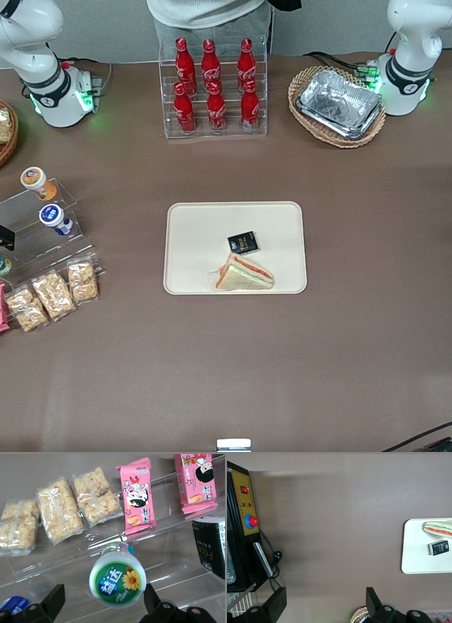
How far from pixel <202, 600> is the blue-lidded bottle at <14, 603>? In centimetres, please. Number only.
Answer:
37.4
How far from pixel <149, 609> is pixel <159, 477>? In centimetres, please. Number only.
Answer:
25.5
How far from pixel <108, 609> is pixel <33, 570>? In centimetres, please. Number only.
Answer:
18.9
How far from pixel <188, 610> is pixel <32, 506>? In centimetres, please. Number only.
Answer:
28.8
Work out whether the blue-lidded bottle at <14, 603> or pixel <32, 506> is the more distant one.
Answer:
pixel <32, 506>
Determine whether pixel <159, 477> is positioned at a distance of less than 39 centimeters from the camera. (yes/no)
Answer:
yes
